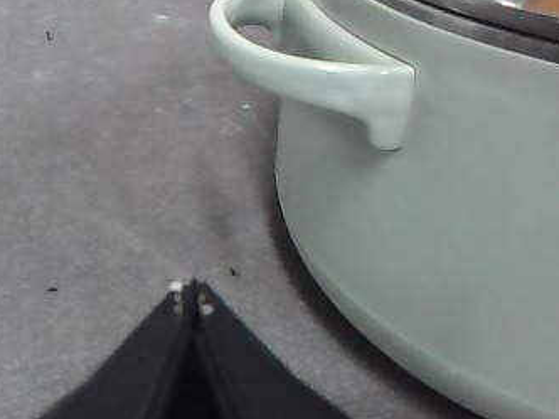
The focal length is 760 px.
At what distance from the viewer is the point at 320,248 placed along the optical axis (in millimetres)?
266

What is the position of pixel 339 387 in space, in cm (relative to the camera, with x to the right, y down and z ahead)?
(2.0, 6.1, 27.3)

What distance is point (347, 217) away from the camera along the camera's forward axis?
0.802ft

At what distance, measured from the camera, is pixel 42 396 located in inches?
10.41

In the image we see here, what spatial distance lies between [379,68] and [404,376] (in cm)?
12.5

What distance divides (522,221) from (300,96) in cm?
6.2

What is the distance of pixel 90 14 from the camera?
52.3cm

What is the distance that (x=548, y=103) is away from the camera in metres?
0.18

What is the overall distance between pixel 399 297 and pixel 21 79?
0.30m

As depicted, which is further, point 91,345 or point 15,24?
point 15,24

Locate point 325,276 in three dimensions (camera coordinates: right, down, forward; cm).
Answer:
(1.6, 2.3, 27.0)

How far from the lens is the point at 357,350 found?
0.29 meters

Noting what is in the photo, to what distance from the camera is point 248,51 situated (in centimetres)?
20.1

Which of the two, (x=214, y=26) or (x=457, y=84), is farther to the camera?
(x=214, y=26)

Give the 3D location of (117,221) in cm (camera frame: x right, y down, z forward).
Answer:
(-7.3, 0.6, 34.0)

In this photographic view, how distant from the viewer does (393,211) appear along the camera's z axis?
0.23 m

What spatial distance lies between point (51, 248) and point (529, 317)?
19.9 cm

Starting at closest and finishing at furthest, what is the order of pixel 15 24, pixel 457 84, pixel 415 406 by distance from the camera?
pixel 457 84
pixel 415 406
pixel 15 24

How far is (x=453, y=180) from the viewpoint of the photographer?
8.05 inches

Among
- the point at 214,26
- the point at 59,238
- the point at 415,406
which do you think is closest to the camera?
the point at 214,26

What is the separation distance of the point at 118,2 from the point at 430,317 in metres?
0.39

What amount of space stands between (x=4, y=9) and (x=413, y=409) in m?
0.41

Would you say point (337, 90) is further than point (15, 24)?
No
